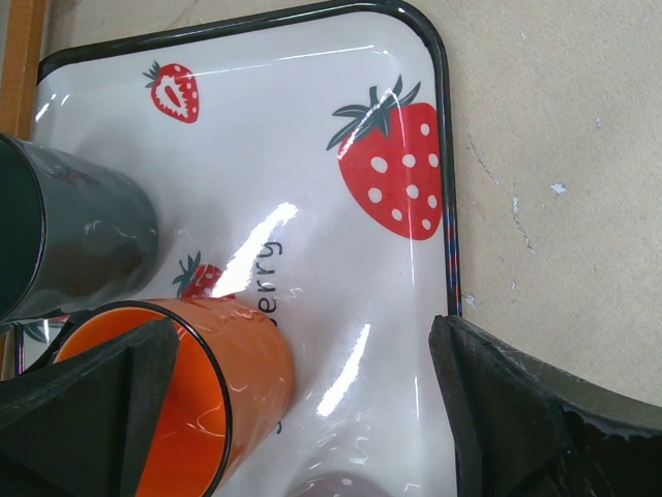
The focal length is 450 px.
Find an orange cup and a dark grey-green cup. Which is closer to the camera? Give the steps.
Orange cup: pixel (229, 396), depth: about 16.3 cm
Dark grey-green cup: pixel (21, 225), depth: about 26.0 cm
Comparison: 16.3 < 26.0
Closer: orange cup
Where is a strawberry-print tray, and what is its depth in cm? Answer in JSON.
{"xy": [268, 116], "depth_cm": 25.3}
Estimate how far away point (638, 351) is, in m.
0.211
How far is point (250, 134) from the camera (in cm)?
25.6
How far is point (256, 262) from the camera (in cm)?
25.3
